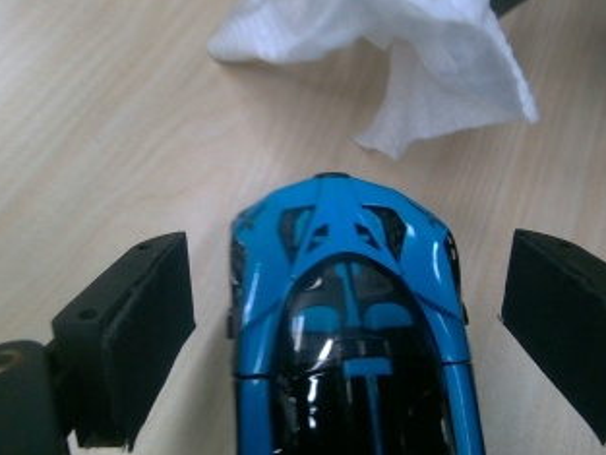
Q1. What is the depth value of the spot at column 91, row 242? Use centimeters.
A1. 14.1 centimeters

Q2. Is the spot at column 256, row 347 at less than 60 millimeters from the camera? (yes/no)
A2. no

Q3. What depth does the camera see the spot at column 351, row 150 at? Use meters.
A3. 0.163 meters

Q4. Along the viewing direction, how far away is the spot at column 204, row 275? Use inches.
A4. 5.5 inches

